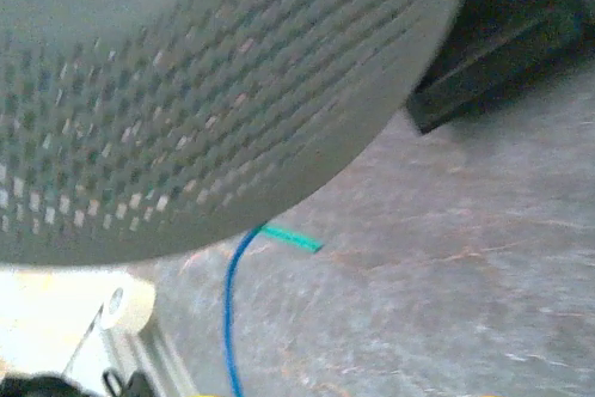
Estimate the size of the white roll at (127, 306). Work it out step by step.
Real size ≈ 6.4 cm
Edge pixels: (122, 330), (135, 279)
Apparent size = √((135 − 122)² + (330 − 279)²) = 53 px
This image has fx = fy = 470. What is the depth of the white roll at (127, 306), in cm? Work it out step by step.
Distance from the camera = focal length × real size / apparent size = 470 × 6.4 / 53 = 56.8 cm
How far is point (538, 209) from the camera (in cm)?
28.3
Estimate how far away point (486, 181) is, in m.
0.316
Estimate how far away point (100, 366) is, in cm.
62.6
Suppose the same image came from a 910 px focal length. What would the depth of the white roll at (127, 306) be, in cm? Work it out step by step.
Distance from the camera = focal length × real size / apparent size = 910 × 6.4 / 53 = 109.9 cm
